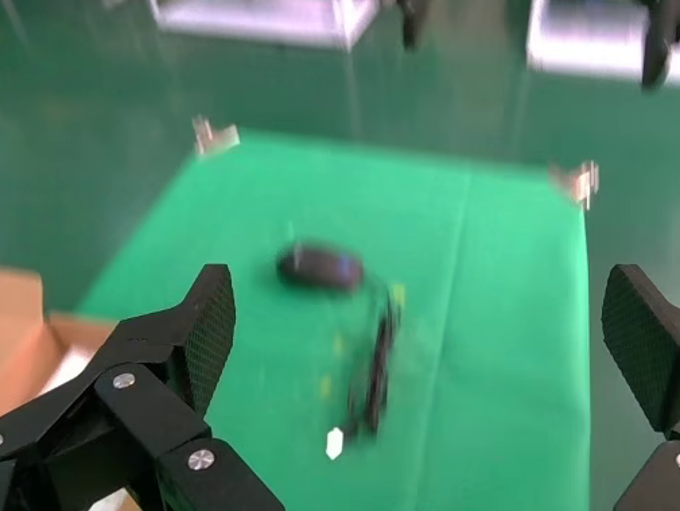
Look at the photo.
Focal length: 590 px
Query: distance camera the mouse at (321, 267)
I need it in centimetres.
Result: 67.5
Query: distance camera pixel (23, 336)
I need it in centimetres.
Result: 61.0
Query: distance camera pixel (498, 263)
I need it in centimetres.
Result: 69.8
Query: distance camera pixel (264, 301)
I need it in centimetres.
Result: 68.0
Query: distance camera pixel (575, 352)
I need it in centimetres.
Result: 60.5
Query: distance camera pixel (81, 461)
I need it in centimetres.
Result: 10.3
